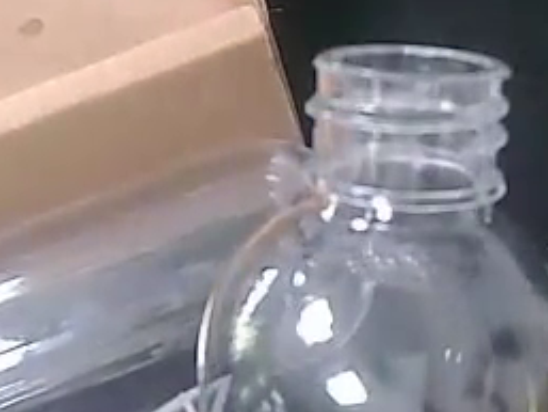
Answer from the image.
The held bottle @ (x=389, y=389) lies at roughly 92 mm from the camera.
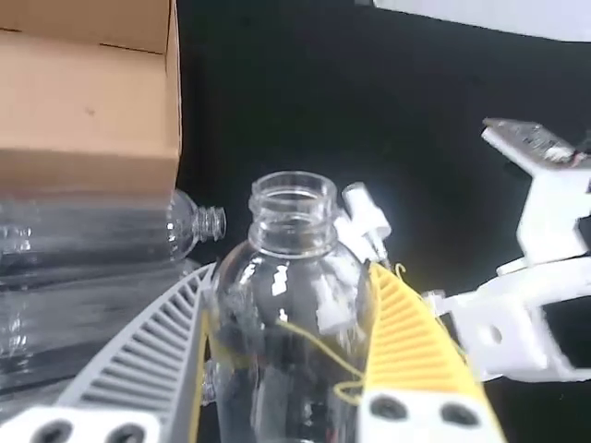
The uncapped bottle @ (x=294, y=287) lies at roughly 103 mm from the camera.
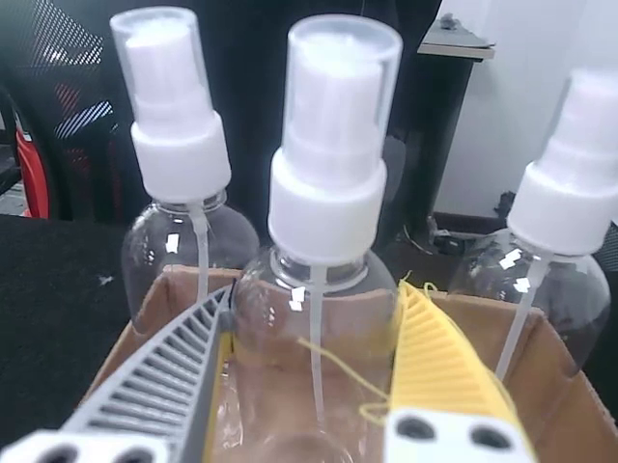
The upright capped bottle @ (x=314, y=357) lies at roughly 106 mm from the camera.
